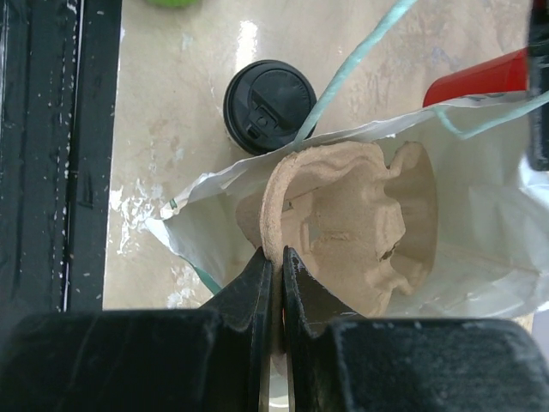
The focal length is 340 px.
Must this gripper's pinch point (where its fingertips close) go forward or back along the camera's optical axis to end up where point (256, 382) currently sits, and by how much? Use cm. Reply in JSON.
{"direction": "back", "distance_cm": 8.7}

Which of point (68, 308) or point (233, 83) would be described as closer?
point (233, 83)

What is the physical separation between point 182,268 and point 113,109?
0.198 meters

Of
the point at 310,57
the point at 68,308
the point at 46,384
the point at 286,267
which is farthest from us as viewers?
the point at 310,57

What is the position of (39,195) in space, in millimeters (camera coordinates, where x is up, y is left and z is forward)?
(17, 257, 355)

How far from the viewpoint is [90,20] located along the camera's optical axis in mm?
358

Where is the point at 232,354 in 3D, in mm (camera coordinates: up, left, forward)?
(-20, 7, 47)

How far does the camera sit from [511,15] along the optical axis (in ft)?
1.725

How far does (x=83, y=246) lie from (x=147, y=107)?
0.566ft

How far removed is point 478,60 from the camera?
51.4cm

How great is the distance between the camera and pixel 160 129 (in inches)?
15.30

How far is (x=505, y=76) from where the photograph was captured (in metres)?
0.368

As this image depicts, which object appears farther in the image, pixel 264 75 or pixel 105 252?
pixel 105 252

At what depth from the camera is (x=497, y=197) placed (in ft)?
0.682

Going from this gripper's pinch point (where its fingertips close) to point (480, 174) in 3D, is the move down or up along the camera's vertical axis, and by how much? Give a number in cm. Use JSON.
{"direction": "up", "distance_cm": 4.1}

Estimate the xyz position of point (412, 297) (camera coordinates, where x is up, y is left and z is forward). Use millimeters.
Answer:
(-56, -84, 217)

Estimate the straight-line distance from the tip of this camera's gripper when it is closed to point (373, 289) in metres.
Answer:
0.071

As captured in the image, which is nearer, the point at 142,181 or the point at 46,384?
the point at 46,384

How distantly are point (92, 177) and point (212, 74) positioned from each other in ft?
0.594

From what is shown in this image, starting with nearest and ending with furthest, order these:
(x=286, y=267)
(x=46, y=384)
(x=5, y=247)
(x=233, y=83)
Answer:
(x=46, y=384), (x=286, y=267), (x=233, y=83), (x=5, y=247)

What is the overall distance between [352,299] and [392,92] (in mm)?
377

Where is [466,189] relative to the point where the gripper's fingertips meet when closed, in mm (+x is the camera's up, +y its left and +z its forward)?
(32, -124, 72)

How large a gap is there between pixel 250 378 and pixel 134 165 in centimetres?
37.2

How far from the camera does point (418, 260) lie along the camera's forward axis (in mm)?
232

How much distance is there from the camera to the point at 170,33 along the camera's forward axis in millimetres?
382

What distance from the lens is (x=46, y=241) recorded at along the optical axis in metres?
0.361

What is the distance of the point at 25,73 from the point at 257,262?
374mm
